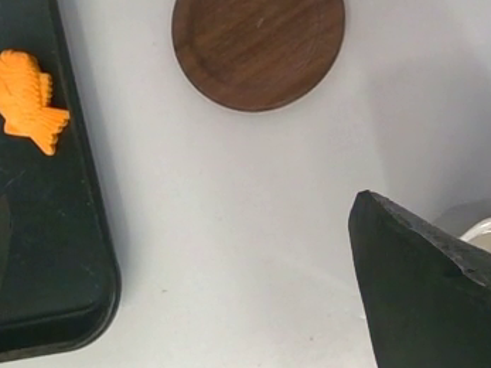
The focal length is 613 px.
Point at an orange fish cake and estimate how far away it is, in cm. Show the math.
Position in the image: (26, 101)
Opposite edges: (0, 52), (54, 155)
Apparent span = √((54 − 0)² + (155 − 52)²) = 116 px
Physical span ≈ 6.5 cm
Distance from the camera = focal length × physical span ÷ apparent span = 613 × 6.5 ÷ 116 = 34.3 cm
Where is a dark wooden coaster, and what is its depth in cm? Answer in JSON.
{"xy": [258, 21], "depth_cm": 30.9}
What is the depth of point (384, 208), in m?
0.128
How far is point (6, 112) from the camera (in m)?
0.345
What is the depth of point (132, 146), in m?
0.336
